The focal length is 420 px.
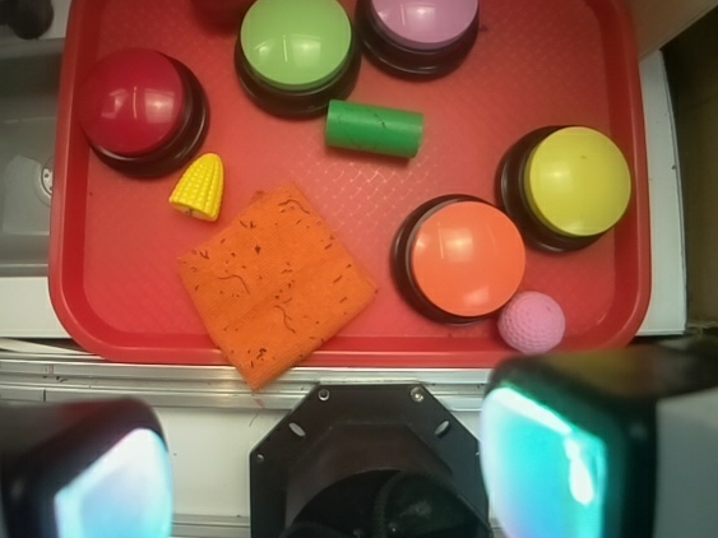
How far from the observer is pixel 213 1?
0.872 ft

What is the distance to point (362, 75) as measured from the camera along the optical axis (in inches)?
11.53

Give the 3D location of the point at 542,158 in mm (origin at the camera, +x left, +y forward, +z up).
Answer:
(-114, 264, 68)

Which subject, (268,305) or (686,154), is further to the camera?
(686,154)

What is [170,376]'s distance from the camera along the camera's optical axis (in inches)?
10.60

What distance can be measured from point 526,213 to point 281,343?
176 millimetres

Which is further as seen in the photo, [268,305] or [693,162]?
[693,162]

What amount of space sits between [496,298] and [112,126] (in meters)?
0.259

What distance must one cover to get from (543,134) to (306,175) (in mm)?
158

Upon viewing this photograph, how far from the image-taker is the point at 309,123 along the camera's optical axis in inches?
11.35

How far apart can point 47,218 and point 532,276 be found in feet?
1.124

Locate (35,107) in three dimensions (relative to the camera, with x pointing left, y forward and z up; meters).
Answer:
(0.236, 0.279, 0.119)

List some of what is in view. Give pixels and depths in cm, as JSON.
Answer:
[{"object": "pink button", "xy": [422, 8], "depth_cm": 26.5}, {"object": "orange button", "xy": [462, 256], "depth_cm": 25.8}, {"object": "green cylinder", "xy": [374, 129], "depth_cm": 26.3}, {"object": "red button", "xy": [135, 106], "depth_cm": 24.4}, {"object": "pink ball", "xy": [533, 320], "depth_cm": 27.2}, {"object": "red tray", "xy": [109, 318], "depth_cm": 27.2}]

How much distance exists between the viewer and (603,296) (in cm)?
30.0

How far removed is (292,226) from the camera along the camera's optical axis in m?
0.270

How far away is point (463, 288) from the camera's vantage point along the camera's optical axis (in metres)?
0.260

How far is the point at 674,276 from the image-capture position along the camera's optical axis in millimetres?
310
